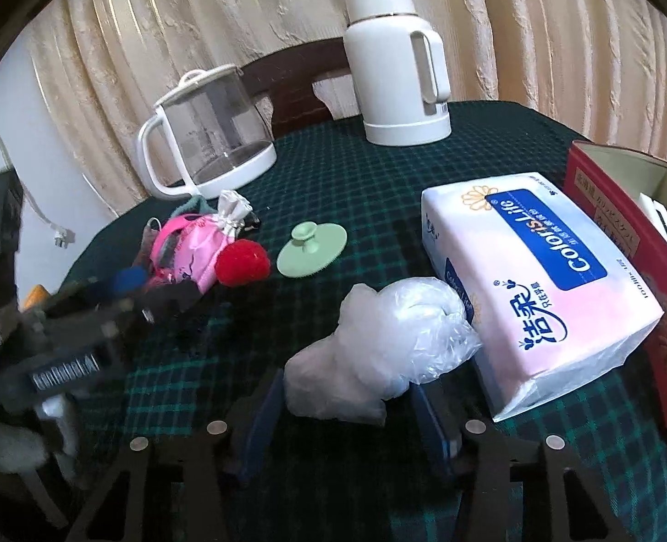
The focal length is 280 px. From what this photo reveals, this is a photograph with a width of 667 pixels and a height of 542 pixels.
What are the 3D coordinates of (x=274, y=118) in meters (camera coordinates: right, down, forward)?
(-0.154, -0.395, 0.644)

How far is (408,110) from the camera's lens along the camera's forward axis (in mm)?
307

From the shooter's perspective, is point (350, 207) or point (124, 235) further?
point (124, 235)

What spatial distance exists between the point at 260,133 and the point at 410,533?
0.450m

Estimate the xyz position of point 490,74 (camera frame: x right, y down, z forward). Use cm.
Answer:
(35.8, -48.3, 47.6)

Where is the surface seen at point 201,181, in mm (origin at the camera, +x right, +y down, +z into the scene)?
(-194, -135, 373)

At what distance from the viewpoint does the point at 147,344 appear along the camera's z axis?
20.3cm

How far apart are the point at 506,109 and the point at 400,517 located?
61.4cm

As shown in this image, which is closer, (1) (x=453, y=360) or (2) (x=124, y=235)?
(1) (x=453, y=360)

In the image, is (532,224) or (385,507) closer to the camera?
(385,507)

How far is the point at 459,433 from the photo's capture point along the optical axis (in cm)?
6.4

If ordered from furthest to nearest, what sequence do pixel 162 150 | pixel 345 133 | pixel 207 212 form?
pixel 162 150
pixel 345 133
pixel 207 212

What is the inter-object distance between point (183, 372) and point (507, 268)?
203 millimetres

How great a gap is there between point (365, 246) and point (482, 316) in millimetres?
119

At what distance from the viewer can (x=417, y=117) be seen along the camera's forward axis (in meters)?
0.311

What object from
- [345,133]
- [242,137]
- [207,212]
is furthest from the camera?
[345,133]

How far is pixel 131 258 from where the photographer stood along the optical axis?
1.178 feet

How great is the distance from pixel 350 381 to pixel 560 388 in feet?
0.292

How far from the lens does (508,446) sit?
59 mm

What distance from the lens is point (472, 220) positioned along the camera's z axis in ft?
0.405

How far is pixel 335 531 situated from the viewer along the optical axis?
82 mm

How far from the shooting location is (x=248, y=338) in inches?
6.94

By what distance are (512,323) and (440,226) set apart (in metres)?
0.069
